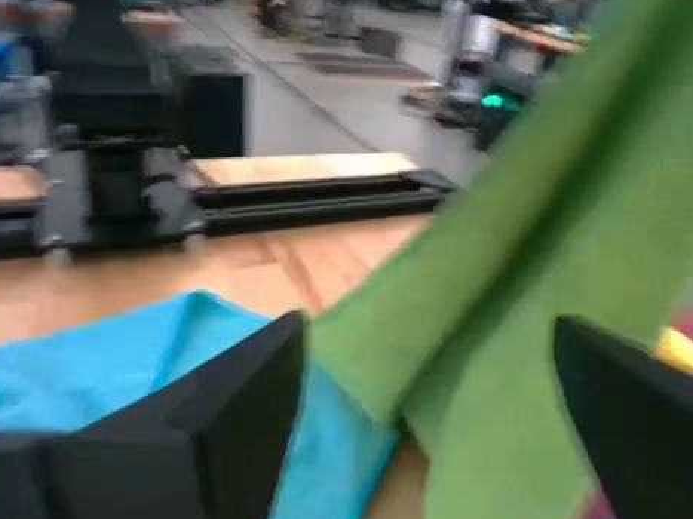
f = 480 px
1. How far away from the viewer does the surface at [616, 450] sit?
Maybe 79 mm.
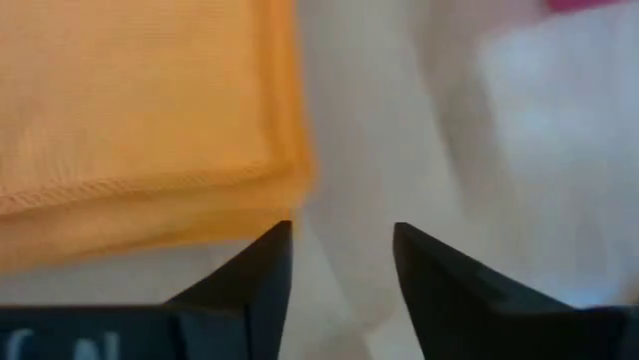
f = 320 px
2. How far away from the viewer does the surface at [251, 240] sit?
Maybe 145 mm.
